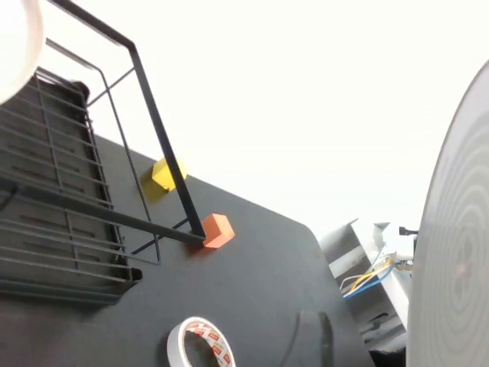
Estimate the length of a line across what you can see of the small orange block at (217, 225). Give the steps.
Real size ≈ 5.1 cm
Edge pixels: (217, 213), (219, 247)
Size in the image = √((219 - 217)² + (247 - 213)²) = 34 px
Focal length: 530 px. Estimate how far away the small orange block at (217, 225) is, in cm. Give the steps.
Distance from the camera = focal length · real size / size in the image = 530 · 5.1 / 34 = 79.5 cm
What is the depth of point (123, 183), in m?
0.72
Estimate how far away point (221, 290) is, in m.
0.76
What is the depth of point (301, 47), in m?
0.77
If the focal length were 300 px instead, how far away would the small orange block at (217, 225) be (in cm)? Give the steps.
Distance from the camera = focal length · real size / size in the image = 300 · 5.1 / 34 = 45.0 cm
